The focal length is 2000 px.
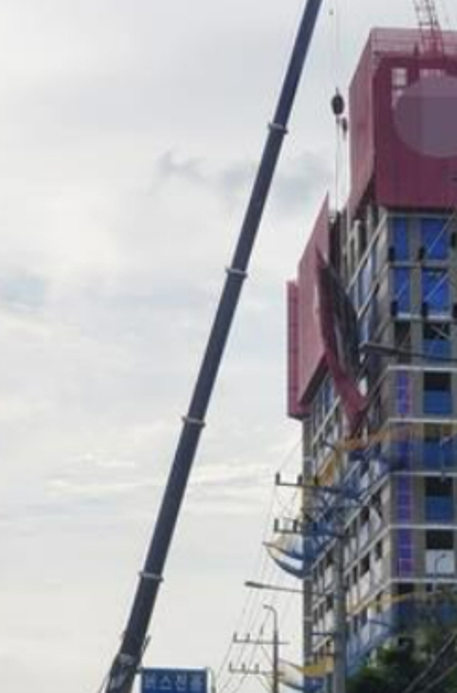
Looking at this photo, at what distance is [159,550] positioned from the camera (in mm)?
50713

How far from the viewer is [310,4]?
6211cm

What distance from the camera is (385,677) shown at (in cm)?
7135

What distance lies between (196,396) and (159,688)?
9.64 m

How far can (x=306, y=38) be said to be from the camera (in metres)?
61.0

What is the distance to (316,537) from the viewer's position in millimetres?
77463

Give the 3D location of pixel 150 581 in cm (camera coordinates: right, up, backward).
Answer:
(-196, -589, -5004)

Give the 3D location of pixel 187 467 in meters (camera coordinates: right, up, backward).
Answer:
(-1.06, -3.14, -51.85)

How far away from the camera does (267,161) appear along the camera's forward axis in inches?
2326

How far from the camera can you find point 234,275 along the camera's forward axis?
183ft

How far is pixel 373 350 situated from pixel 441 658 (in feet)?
123

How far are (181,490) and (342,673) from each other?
628 cm

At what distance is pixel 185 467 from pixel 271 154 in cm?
1180

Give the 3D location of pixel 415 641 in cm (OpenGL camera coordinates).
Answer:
(745, -1177, -7951)

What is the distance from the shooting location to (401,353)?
35232 mm

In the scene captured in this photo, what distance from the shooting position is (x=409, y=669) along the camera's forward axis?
71405 millimetres

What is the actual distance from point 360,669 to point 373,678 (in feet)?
6.68
